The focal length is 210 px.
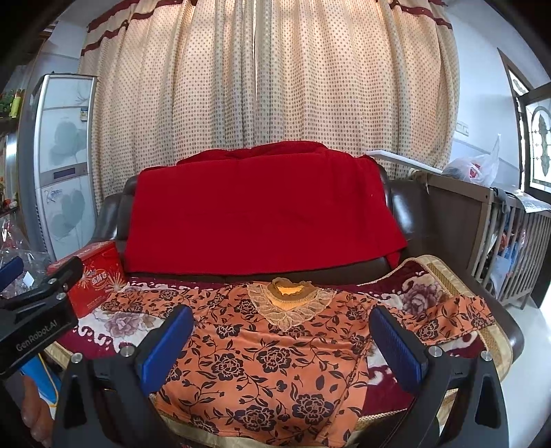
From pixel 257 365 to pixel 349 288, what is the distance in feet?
1.301

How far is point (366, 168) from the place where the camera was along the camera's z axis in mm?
791

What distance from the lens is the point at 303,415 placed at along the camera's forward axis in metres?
0.302

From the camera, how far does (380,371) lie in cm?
35.7

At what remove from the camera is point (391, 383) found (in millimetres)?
324

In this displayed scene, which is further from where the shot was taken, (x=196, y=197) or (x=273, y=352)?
(x=196, y=197)

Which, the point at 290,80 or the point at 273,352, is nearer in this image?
the point at 273,352

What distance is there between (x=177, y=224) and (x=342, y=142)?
841 mm

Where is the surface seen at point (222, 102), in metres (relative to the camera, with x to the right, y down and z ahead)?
(-0.296, -0.755, 0.957)

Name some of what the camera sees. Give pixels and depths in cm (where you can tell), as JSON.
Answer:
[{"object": "wooden crib", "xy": [510, 241]}, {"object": "red cloth", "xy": [262, 214], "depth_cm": 75.0}]

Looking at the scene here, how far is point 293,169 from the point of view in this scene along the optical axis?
75.5 centimetres

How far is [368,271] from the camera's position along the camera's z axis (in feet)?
2.306

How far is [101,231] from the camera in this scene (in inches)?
32.08

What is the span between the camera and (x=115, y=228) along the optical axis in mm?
824

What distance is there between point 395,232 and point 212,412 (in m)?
0.820

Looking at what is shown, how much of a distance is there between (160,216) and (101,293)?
391mm

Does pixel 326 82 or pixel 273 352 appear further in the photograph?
pixel 326 82

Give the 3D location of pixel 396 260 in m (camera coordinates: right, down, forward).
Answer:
(0.466, 0.077, 0.736)
